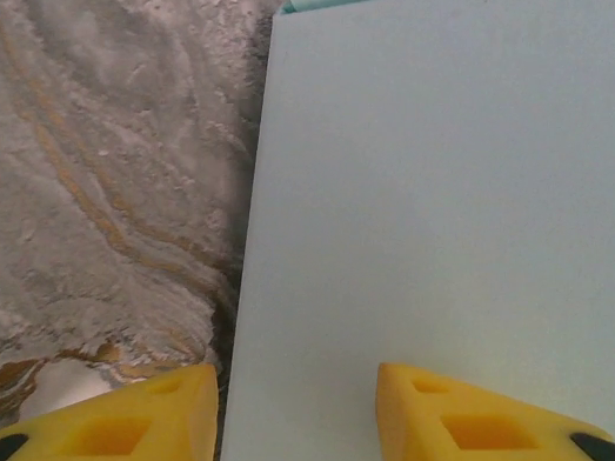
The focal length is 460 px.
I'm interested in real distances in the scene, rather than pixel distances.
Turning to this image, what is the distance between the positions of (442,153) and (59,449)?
0.282 ft

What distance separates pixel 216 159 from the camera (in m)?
0.120

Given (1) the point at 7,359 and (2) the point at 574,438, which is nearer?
(2) the point at 574,438

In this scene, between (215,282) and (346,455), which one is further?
(215,282)

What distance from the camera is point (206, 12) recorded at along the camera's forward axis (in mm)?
115

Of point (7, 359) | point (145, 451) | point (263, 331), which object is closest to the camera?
point (145, 451)

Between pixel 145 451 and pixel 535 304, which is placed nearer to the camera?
pixel 145 451

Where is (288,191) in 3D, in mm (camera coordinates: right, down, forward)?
(-5, -10, 112)

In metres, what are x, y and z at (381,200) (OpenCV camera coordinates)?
(0.016, -0.007, 0.103)

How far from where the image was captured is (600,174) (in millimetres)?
87

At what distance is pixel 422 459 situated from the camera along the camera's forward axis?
64mm

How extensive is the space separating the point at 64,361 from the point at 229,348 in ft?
0.145

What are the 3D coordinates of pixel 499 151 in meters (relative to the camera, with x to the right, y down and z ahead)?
(0.039, -0.016, 0.094)

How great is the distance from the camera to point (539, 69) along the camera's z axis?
9.4 centimetres

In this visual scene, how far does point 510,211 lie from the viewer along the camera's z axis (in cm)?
9.2

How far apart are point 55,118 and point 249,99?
0.053 metres

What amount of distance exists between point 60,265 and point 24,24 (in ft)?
0.156

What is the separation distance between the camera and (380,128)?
0.105 meters

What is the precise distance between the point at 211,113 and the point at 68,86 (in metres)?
0.036

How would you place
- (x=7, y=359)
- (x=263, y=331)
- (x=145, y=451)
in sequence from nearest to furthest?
(x=145, y=451) → (x=7, y=359) → (x=263, y=331)

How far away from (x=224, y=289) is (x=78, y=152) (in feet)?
0.168

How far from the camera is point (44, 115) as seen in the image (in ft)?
0.290

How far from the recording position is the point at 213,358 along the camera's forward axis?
123 millimetres
